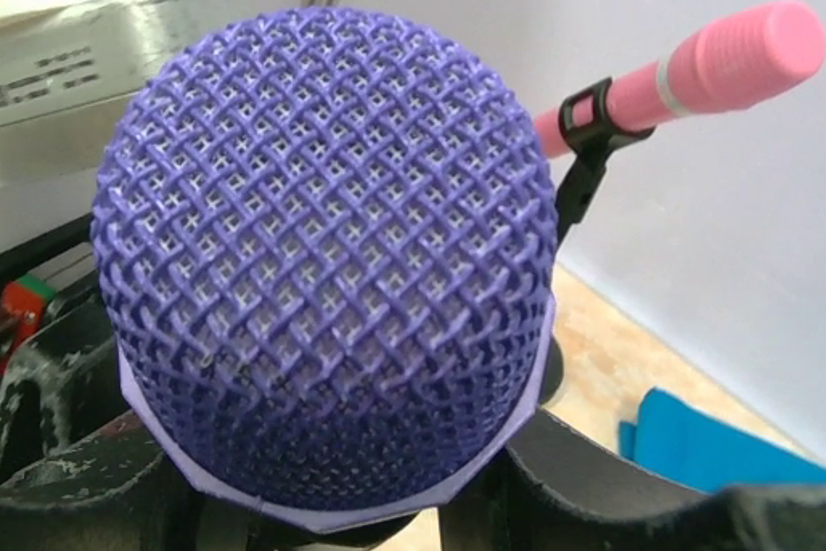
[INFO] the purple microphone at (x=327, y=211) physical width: 5 cm.
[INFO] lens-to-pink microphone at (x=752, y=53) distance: 31 cm.
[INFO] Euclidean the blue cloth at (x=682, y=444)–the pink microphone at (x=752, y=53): 28 cm.
